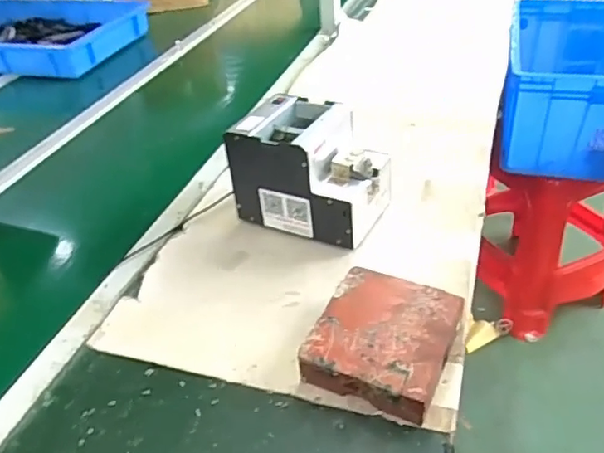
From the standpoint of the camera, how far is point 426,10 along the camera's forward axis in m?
1.441

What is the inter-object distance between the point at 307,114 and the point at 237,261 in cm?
23.0

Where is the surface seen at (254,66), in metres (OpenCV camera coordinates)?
(-0.182, -0.611, 2.143)

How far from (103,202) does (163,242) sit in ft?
3.410

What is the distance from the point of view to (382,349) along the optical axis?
545 millimetres

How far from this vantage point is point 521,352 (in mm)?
1464

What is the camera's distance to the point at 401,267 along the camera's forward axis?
2.308ft

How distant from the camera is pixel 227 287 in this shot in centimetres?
69.9

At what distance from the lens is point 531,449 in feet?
4.088

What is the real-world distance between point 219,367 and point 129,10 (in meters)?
1.156

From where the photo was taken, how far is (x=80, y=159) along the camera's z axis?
160.2 centimetres

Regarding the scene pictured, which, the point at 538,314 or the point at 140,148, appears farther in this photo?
the point at 140,148

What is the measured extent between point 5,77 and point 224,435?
44.75 inches

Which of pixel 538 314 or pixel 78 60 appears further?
pixel 538 314

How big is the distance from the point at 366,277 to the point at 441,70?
2.306ft

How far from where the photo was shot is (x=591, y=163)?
3.844 feet

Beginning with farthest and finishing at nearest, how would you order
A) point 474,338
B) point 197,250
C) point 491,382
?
point 474,338
point 491,382
point 197,250

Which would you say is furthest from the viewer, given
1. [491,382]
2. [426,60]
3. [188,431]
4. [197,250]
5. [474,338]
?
[474,338]

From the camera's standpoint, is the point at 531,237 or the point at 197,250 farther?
the point at 531,237

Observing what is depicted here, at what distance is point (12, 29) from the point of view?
1483 mm

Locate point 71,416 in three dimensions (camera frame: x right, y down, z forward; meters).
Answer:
(-0.230, 0.189, 0.559)

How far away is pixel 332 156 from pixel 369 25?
807 millimetres

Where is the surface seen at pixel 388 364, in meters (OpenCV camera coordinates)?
(0.082, 0.131, 0.531)
